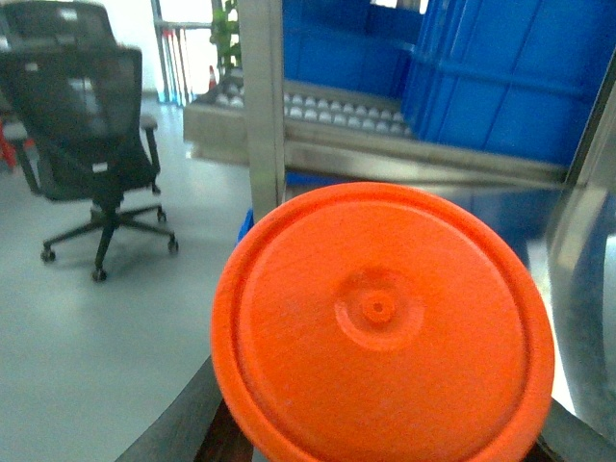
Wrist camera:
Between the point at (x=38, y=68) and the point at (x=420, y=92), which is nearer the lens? the point at (x=420, y=92)
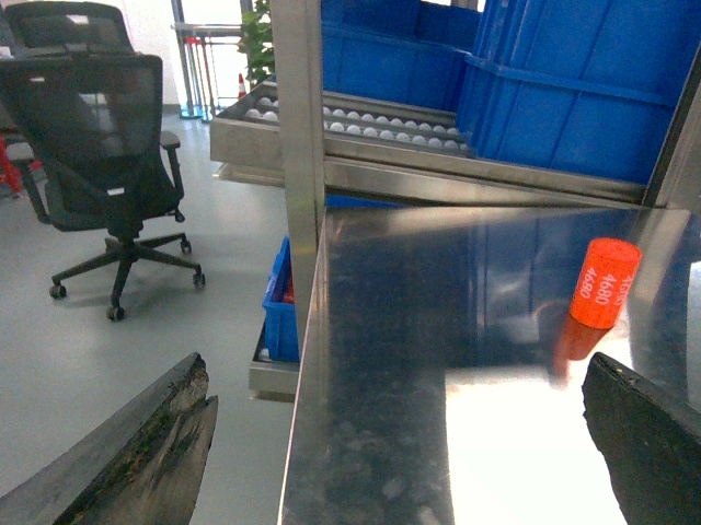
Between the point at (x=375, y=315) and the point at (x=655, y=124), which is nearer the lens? the point at (x=375, y=315)
